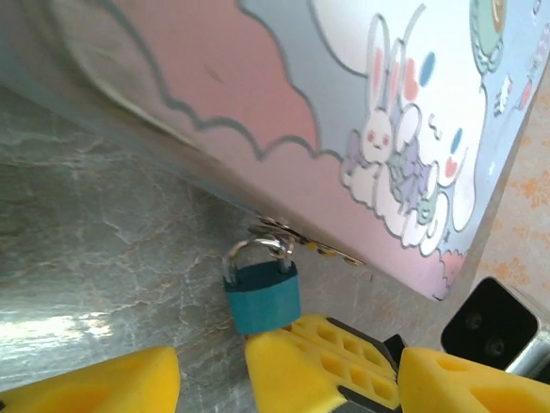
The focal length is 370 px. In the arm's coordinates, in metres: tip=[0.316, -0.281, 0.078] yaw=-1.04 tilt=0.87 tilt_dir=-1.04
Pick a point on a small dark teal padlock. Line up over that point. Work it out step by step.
Small dark teal padlock: pixel (262, 291)
Spot straight below the gripper: (149, 275)
Gap right in the image ≈ 0.020 m
Gap up in the image ≈ -0.002 m
Image right, in the arm's axes = (cos(yaw), sin(yaw)) = (cos(-1.04), sin(-1.04)) = (0.506, -0.862)
Image up, in the arm's axes = (-sin(yaw), cos(yaw)) = (0.862, 0.506)
Move = gap right * image right + gap up * image up = 0.020 * (0.506, -0.862) + (-0.002) * (0.862, 0.506) = (0.008, -0.018) m
New position = tip + move = (0.316, -0.281) + (0.008, -0.018) = (0.324, -0.299) m
Length of the move = sqrt(0.008^2 + (-0.018)^2) = 0.01970 m
Lined up to begin with (within 0.02 m)? 0.01970 < 0.02, so yes
